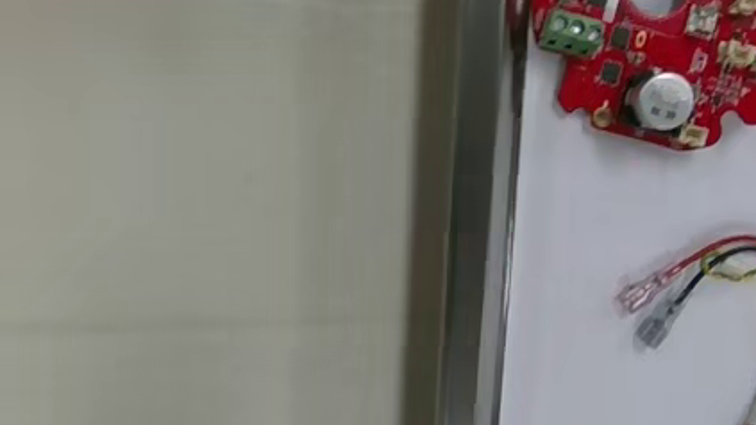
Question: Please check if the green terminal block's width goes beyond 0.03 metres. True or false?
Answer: false

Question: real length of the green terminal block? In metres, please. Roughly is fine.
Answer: 0.02 metres

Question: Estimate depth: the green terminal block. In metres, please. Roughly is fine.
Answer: 0.21 metres

